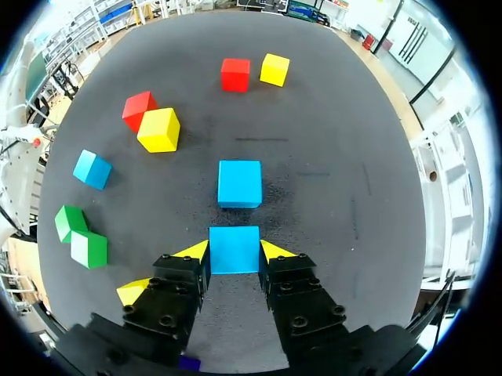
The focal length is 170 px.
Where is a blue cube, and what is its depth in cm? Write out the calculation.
Position in the image: (239, 176)
Opposite edges: (218, 184), (261, 184)
Apparent size = 261 − 218 = 43 px
True size ≈ 2.9 cm
Distance = focal length × true size / apparent size = 170 × 2.9 / 43 = 11.5 cm
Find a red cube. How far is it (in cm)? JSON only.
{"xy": [234, 68], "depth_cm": 15.0}
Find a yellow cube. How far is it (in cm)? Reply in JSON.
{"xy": [159, 128], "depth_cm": 12.3}
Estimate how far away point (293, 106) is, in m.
0.173
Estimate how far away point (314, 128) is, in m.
0.166
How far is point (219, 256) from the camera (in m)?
0.093
